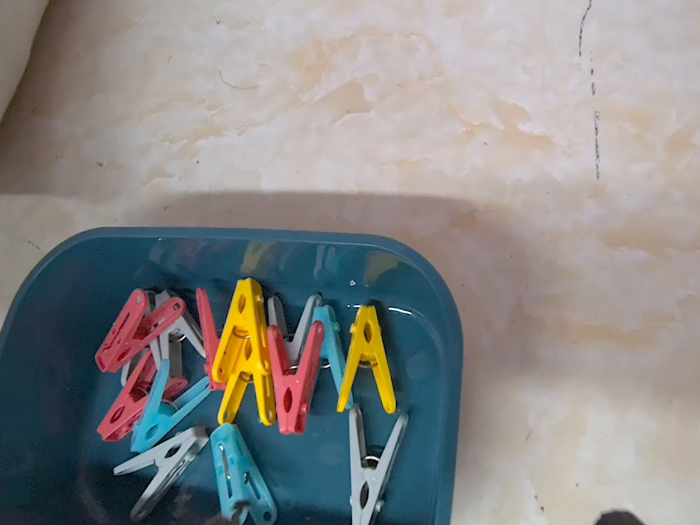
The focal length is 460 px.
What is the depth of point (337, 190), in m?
0.305
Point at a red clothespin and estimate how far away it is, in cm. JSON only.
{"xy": [296, 383], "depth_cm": 24.1}
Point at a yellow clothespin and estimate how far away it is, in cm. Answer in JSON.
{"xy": [241, 363], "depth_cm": 26.0}
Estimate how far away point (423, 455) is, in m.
0.241
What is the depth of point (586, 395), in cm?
23.8
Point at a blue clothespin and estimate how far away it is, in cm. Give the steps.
Pixel: (241, 489)
Endpoints: (213, 431), (251, 516)
Size in the image = √((251 − 213)² + (516 − 431)²) = 93 px
True size ≈ 4.8 cm
Depth = focal length × true size ÷ size in the image = 460 × 4.8 ÷ 93 = 23.7 cm
